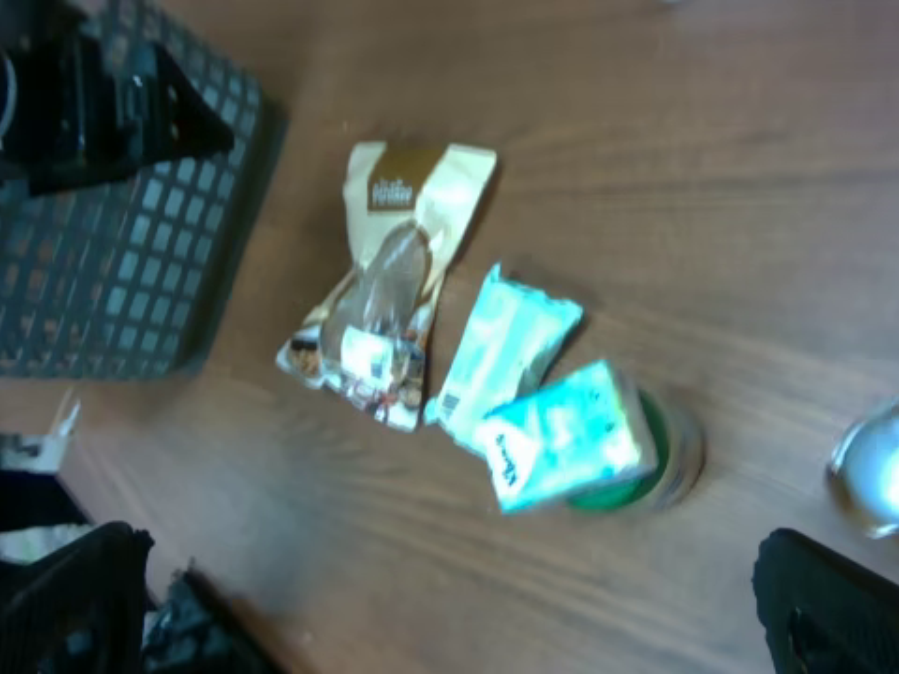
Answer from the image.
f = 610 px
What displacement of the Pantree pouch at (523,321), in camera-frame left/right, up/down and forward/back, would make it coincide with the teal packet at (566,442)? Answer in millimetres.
right by 8 mm, then down by 58 mm, then back by 126 mm

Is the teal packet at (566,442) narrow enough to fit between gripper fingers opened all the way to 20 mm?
no

